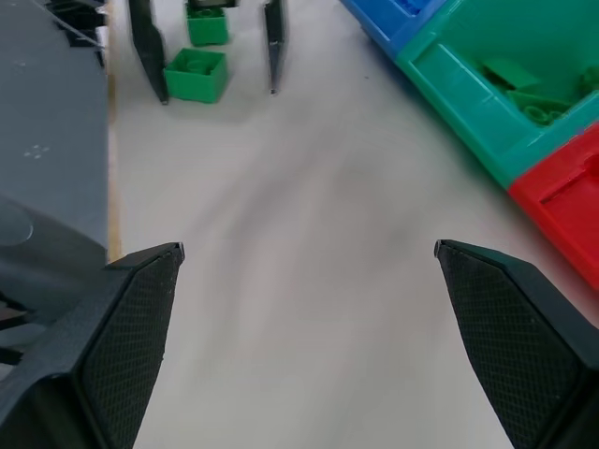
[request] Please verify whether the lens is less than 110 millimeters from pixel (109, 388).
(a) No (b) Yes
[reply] (b) Yes
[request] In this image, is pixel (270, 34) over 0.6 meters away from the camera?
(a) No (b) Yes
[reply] (a) No
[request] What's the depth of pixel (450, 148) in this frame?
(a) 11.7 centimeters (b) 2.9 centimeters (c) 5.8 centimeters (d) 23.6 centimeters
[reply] (d) 23.6 centimeters
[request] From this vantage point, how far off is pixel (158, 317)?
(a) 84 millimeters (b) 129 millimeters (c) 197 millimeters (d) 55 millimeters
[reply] (a) 84 millimeters
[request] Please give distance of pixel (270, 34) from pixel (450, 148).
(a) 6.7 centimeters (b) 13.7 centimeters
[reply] (b) 13.7 centimeters
